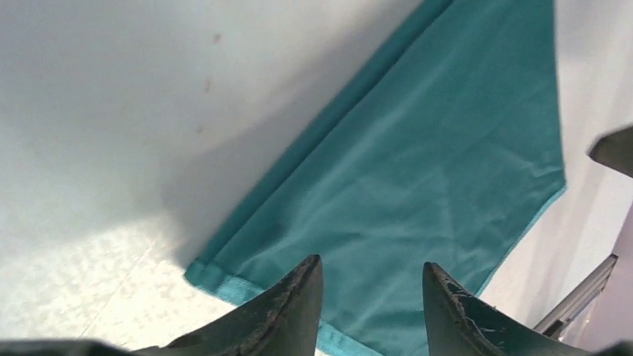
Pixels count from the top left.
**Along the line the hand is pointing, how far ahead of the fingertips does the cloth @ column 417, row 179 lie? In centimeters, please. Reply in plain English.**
Counting only the direction the gripper points, the cloth is ahead of the jaw tips by 7.9 centimetres.

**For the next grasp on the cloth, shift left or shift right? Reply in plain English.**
The cloth is positioned to the gripper's right.

